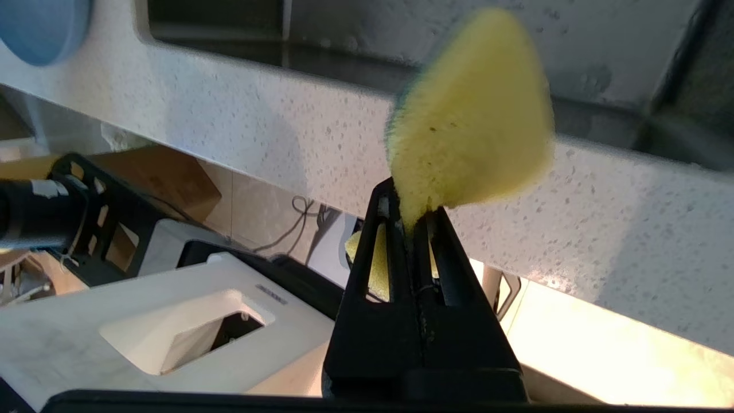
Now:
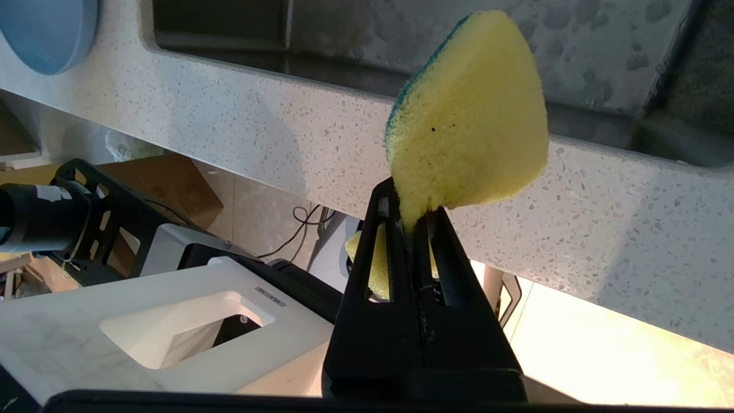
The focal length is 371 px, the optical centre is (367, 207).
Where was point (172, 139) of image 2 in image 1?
[170, 135]
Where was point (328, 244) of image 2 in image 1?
[328, 235]
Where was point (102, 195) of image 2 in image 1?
[99, 189]
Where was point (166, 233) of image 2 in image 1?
[164, 228]
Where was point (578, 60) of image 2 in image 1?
[586, 53]
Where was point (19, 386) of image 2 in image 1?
[18, 397]
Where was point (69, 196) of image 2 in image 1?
[65, 192]
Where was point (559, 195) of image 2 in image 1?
[568, 199]
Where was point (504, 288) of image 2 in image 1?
[504, 279]
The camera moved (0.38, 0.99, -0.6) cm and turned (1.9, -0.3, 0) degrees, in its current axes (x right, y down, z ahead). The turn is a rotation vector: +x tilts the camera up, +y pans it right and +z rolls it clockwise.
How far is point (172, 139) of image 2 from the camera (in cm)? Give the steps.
In image 1: (170, 135)
Lens distortion: small
Without the rotation = (170, 135) rotated by (-1.9, 0.3, 0) degrees = (174, 148)
Disparity in y = 148 - 139 = 9 px, too small to triangulate
Estimated depth ~ 40.0 cm
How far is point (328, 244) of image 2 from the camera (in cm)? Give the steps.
In image 1: (328, 235)
Lens distortion: small
Without the rotation = (328, 235) rotated by (-1.9, 0.3, 0) degrees = (330, 247)
Disparity in y = 247 - 244 = 3 px, too small to triangulate
Estimated depth ~ 115.5 cm
